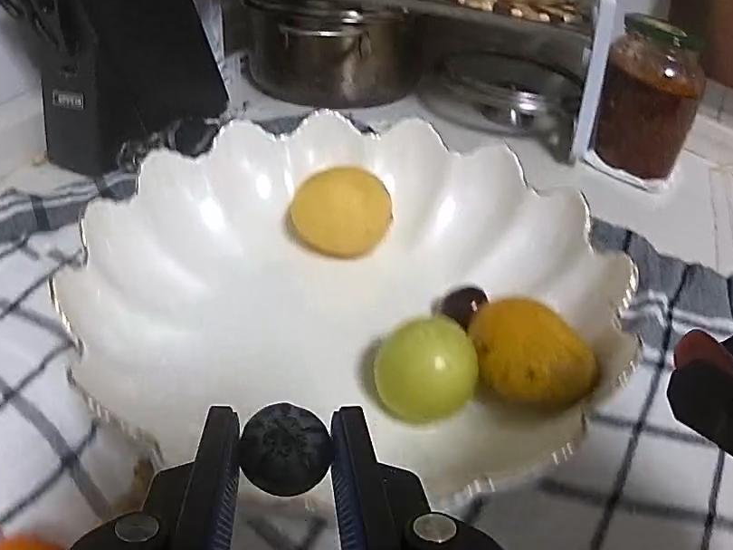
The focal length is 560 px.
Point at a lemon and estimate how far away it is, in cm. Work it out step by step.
Pixel: (337, 207)
Edges: (289, 212), (391, 212)
Span in the image = 391 - 289 = 102 px
Real span ≈ 6.2 cm
Depth = focal length * real span / span in the image = 560 * 6.2 / 102 = 34.0 cm
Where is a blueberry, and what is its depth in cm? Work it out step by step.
Pixel: (282, 448)
Edges: (269, 492), (302, 408)
Span in the image = sqrt((302 - 269)^2 + (492 - 408)^2) = 90 px
Real span ≈ 2.0 cm
Depth = focal length * real span / span in the image = 560 * 2.0 / 90 = 12.4 cm
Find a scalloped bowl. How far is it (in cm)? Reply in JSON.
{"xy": [192, 305], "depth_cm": 31.6}
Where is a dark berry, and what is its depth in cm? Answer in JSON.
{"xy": [463, 301], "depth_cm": 28.6}
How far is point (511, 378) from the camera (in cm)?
22.8
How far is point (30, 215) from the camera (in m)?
0.384
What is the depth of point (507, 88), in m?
0.462
